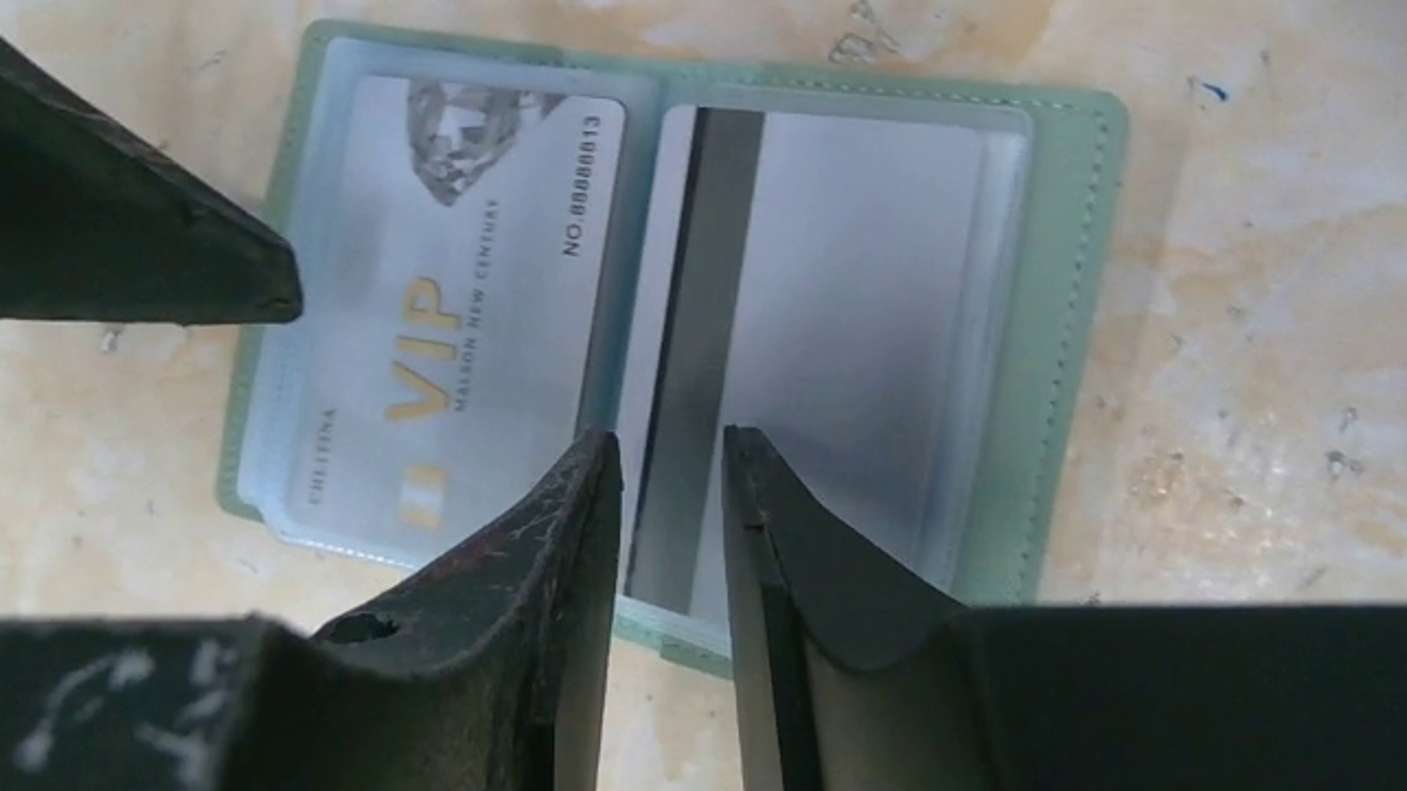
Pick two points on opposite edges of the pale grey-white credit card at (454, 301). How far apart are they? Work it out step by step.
Real size: about 8.7 cm
Edges: (397, 557), (502, 89)
Size in the image = sqrt((502 - 397)^2 + (557 - 89)^2) = 480 px
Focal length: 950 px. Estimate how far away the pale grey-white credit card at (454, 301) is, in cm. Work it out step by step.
Depth = focal length * real size / size in the image = 950 * 8.7 / 480 = 17.2 cm
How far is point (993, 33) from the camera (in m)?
0.16
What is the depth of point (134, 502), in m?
0.21
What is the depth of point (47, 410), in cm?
21.4
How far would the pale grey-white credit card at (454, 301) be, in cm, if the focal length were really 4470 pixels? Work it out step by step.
Depth = focal length * real size / size in the image = 4470 * 8.7 / 480 = 81.0 cm
